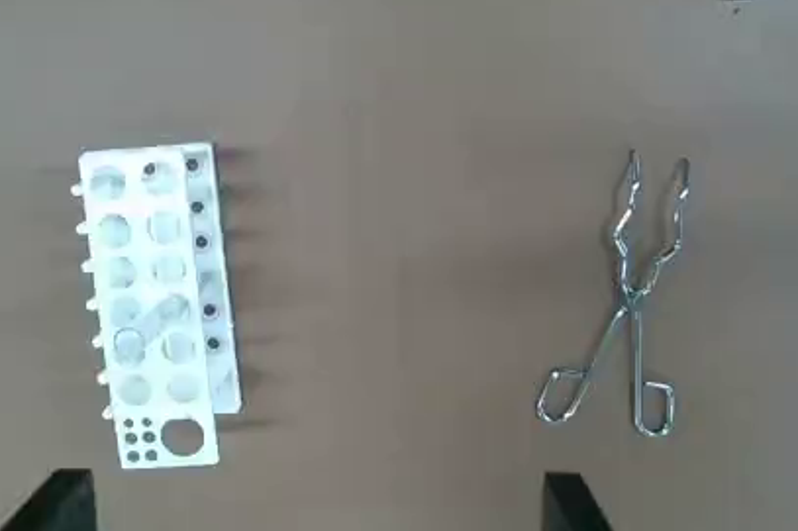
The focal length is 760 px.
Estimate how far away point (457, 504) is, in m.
0.643
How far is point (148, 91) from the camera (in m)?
0.585
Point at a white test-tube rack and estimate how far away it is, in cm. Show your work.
Location: (157, 304)
Endpoints: (142, 147), (176, 465)
Apparent size = √((176 − 142)² + (465 − 147)²) = 320 px
True size ≈ 22.3 cm
Distance from the camera = focal length × true size / apparent size = 760 × 22.3 / 320 = 53.0 cm
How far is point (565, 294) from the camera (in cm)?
60.8
